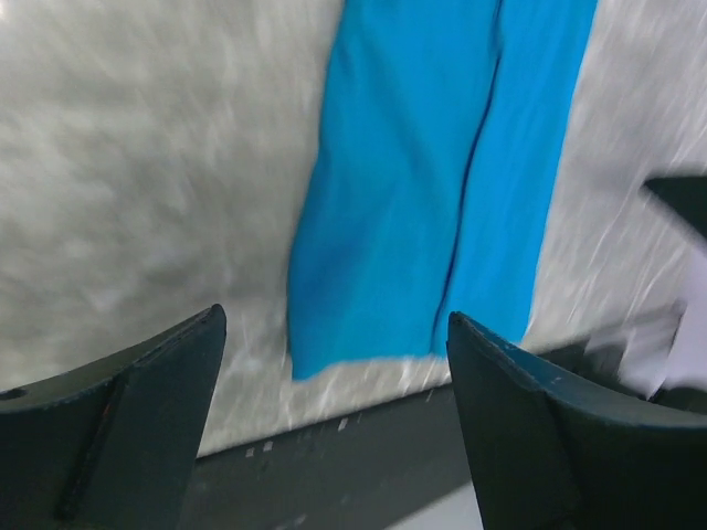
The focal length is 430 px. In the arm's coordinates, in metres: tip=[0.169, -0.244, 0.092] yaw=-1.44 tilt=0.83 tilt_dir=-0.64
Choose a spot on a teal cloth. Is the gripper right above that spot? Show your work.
Teal cloth: pixel (447, 93)
Going straight down, the gripper lands at: (241, 262)
Gap right in the picture ≈ 0.124 m
Gap up in the picture ≈ 0.082 m
Picture right, in the arm's axes = (cos(yaw), sin(yaw)) = (cos(-1.44), sin(-1.44)) = (0.130, -0.991)
Picture up, in the arm's axes = (-sin(yaw), cos(yaw)) = (0.991, 0.130)
Move = gap right × picture right + gap up × picture up = 0.124 × (0.130, -0.991) + 0.082 × (0.991, 0.130) = (0.097, -0.112) m
New position = tip + move = (0.169, -0.244) + (0.097, -0.112) = (0.266, -0.356) m
Distance to move = √(0.097² + (-0.112)²) = 0.148 m
Lined up (within 0.02 m)? 0.148 ≥ 0.02, so no
